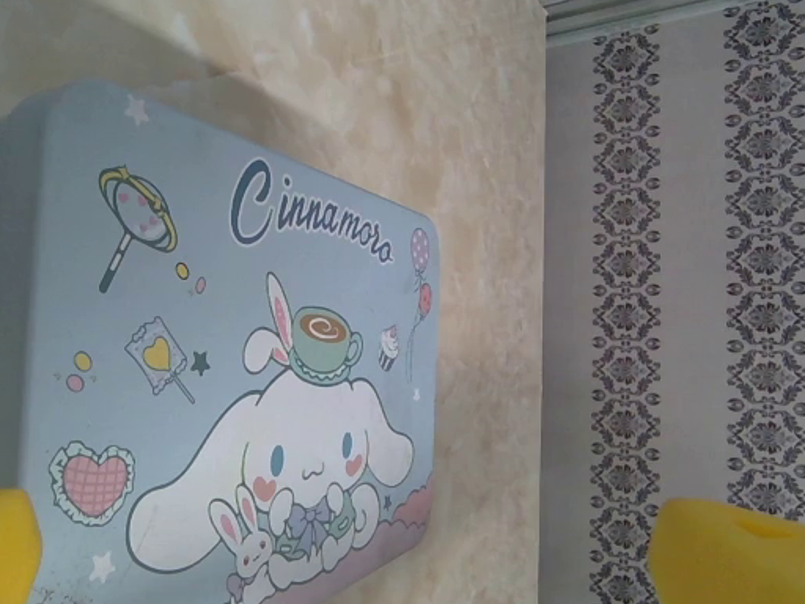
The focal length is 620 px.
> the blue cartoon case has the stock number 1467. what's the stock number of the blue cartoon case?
the blue cartoon case's stock number is 1467.
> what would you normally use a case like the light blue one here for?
it's normally used to store and carry small things.
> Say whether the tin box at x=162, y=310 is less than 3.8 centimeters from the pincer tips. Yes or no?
no
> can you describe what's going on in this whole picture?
a light blue case with a cartoon of a white, long-eared character sits on a beige marbled surface. off to the right there's a pale area with columns of dark ornate patterns. yellow gripper tips poke in at the bottom corners.
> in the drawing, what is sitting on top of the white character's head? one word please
cup
